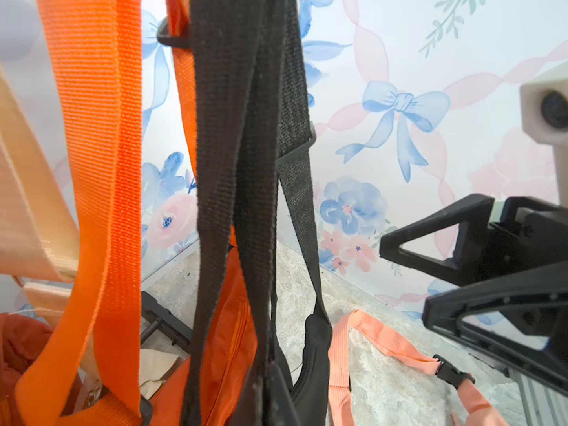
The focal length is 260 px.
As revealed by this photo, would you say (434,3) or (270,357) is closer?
(270,357)

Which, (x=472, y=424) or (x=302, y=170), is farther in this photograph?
(x=472, y=424)

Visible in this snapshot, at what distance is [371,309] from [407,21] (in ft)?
1.70

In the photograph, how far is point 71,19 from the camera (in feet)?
0.28

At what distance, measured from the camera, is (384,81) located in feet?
1.66

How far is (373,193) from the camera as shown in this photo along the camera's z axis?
0.60m

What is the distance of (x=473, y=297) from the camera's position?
13.2cm

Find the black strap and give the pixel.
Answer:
(220,169)

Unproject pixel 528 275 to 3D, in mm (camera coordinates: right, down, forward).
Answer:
(113, 28, 131)

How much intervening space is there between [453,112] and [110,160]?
53.6 centimetres

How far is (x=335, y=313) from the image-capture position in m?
0.57

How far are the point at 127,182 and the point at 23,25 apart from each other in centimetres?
25.7

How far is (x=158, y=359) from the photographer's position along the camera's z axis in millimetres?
310

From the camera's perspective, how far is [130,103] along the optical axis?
0.312ft

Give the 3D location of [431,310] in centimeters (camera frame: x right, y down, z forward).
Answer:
(7.3, 4.6, 13.6)

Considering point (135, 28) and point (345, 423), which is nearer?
point (135, 28)

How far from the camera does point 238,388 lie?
0.862ft

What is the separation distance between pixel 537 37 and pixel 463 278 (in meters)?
0.39
